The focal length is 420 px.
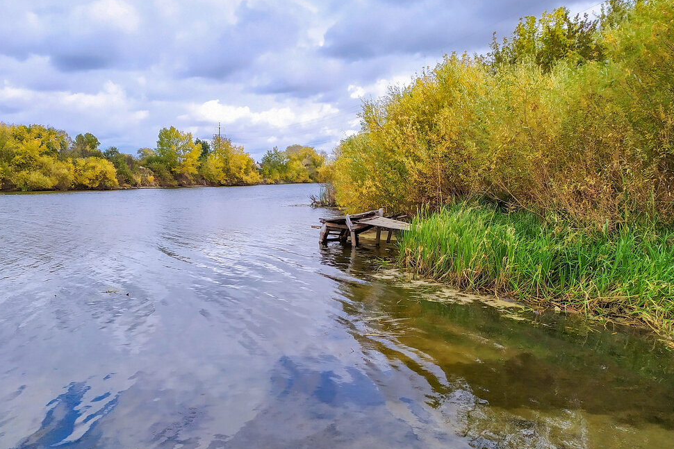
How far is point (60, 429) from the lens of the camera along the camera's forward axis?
4344 mm

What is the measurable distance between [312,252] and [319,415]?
10766 mm

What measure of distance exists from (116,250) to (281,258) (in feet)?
20.6

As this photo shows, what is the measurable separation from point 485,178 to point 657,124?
18.8 feet

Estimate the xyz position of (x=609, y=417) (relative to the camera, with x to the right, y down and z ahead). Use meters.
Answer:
(2.98, 2.12, 4.63)

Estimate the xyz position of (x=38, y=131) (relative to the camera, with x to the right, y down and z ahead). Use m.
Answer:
(-45.14, -14.02, 63.13)

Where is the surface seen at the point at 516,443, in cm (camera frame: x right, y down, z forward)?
(178, 219, 416)

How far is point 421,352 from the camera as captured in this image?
6.48 meters

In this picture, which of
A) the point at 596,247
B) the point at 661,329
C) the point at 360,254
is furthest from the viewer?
the point at 360,254

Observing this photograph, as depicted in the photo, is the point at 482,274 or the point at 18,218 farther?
the point at 18,218

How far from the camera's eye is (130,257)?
14.0m

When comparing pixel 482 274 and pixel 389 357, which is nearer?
pixel 389 357

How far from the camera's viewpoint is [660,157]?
8098 mm

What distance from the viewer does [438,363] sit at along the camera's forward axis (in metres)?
6.05

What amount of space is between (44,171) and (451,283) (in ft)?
220

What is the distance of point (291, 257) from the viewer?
14539 mm

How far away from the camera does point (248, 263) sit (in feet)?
44.0

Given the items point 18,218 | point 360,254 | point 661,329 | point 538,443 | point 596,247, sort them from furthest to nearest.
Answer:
1. point 18,218
2. point 360,254
3. point 596,247
4. point 661,329
5. point 538,443

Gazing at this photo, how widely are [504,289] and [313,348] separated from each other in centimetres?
492

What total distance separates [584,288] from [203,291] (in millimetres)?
8166

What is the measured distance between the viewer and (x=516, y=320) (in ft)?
25.6

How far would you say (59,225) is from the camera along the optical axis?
878 inches

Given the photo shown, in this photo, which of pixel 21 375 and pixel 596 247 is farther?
pixel 596 247
